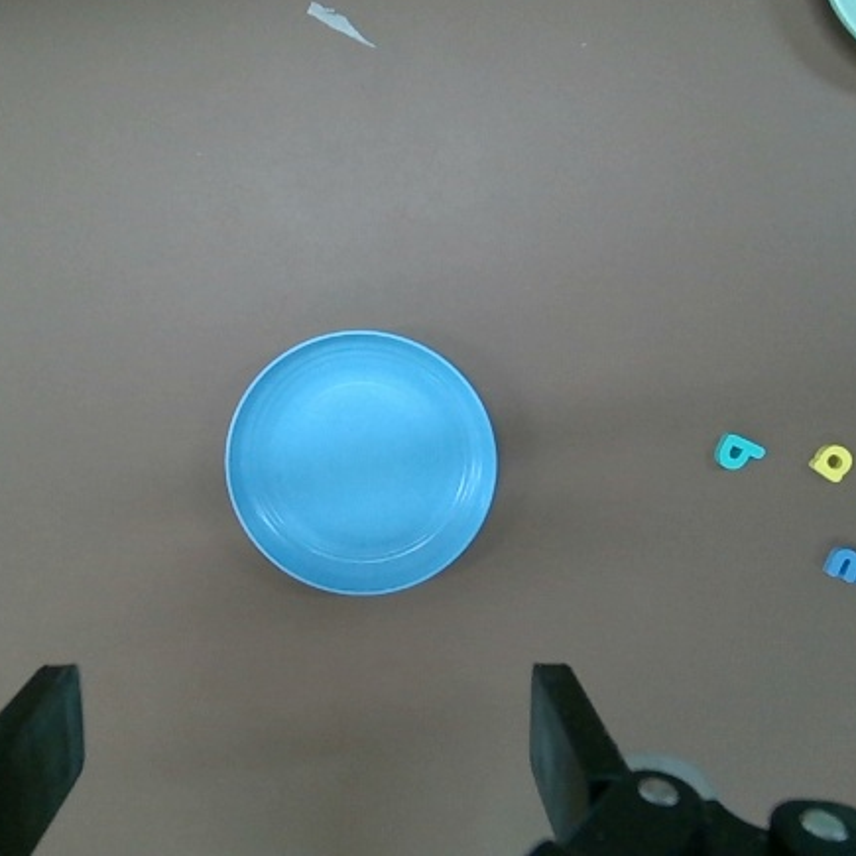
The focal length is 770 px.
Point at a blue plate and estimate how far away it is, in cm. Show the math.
Pixel: (361, 463)
Edge pixels: (227, 462), (496, 462)
Size in the image = 496 - 227 = 269 px
True size ≈ 19.7 cm
Depth = focal length * true size / size in the image = 770 * 19.7 / 269 = 56.4 cm
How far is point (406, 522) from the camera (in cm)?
57.8
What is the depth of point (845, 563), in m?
0.57
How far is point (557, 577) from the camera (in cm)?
58.7
